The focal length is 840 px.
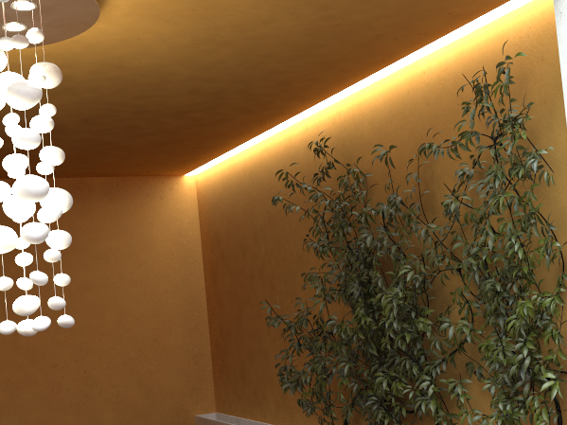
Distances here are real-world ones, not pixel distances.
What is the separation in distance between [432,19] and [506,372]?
1.96 meters

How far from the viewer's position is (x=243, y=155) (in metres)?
8.04

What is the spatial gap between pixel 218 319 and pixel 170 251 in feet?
2.96

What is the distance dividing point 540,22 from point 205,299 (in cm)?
538

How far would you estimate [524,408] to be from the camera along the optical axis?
14.6 feet

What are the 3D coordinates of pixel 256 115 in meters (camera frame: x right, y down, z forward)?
(-0.22, -0.76, 6.66)

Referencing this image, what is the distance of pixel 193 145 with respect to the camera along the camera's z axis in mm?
7570

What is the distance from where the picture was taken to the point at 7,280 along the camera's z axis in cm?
352

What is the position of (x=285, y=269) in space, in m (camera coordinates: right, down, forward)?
(0.02, 0.50, 7.34)

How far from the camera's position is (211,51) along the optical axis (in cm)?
490

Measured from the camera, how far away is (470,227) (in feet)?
16.7

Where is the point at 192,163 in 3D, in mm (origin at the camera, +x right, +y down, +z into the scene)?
(-917, -494, 8475)

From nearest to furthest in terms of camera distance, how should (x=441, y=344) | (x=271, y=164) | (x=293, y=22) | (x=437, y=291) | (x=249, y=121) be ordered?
(x=293, y=22)
(x=441, y=344)
(x=437, y=291)
(x=249, y=121)
(x=271, y=164)

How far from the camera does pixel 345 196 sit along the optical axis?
6384 mm

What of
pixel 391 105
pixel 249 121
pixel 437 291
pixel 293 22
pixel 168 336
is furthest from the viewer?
pixel 168 336

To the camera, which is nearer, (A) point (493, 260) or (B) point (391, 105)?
(A) point (493, 260)

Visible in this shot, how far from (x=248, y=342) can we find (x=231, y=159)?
1802mm

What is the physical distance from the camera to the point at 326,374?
5722mm

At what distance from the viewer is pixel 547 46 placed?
452 centimetres

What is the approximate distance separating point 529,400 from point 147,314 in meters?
5.25

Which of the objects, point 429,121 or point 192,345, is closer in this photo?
point 429,121

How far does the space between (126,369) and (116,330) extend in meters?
0.42

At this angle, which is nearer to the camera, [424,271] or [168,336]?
[424,271]
